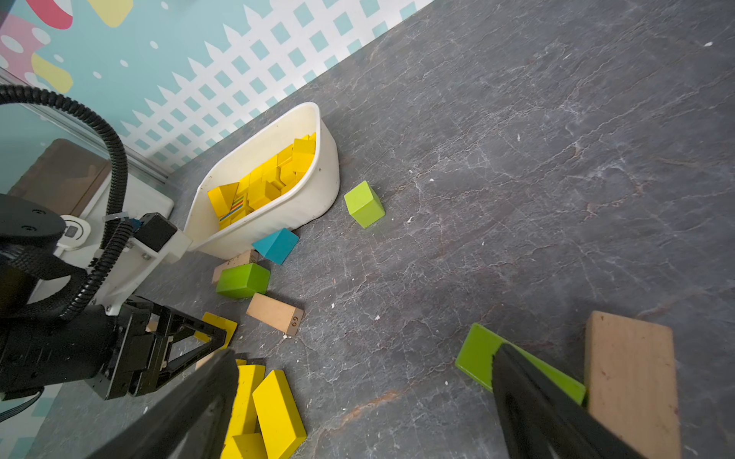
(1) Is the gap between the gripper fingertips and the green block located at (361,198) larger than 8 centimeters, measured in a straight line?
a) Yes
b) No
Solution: a
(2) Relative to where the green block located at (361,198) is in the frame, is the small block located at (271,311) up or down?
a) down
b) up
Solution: a
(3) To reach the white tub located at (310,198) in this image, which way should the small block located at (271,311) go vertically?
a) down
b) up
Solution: b
